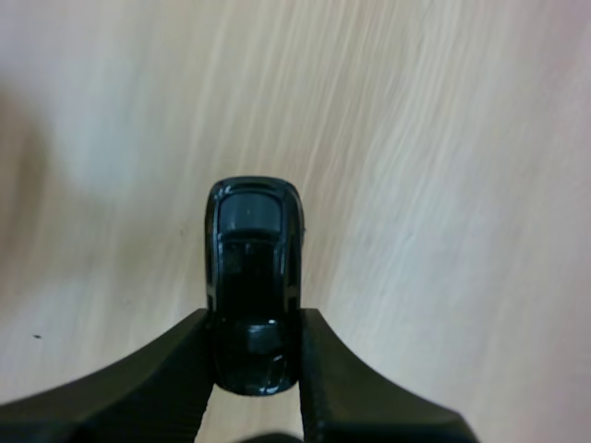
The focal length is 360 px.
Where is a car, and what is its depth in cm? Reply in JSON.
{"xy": [255, 212], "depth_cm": 10.2}
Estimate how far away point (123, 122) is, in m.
0.156
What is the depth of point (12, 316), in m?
0.160
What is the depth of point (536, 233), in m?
0.171
